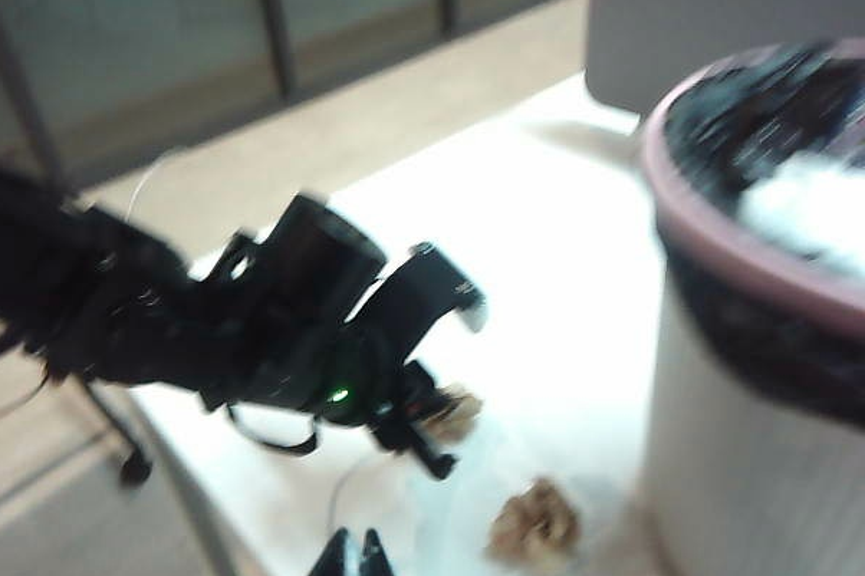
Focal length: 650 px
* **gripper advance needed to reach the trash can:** 15.2 centimeters
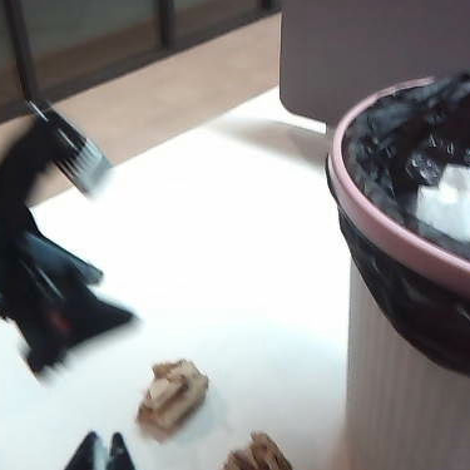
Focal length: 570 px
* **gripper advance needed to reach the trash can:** 13.5 centimeters
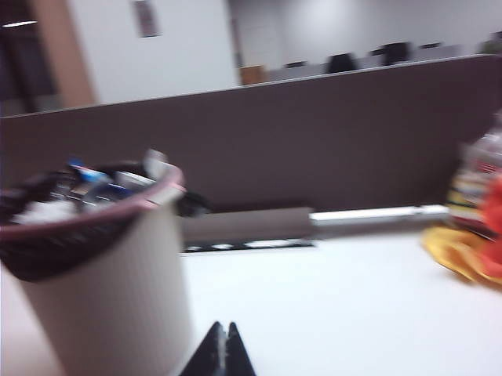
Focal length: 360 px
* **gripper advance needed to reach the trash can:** 21.4 centimeters
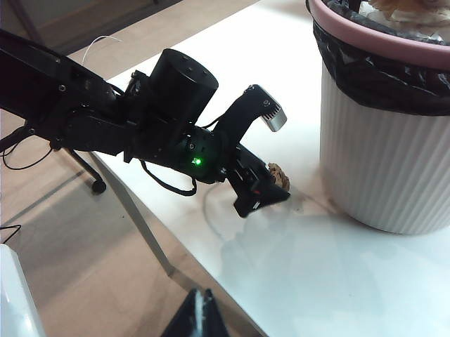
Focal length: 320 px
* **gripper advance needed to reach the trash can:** 19.2 centimeters
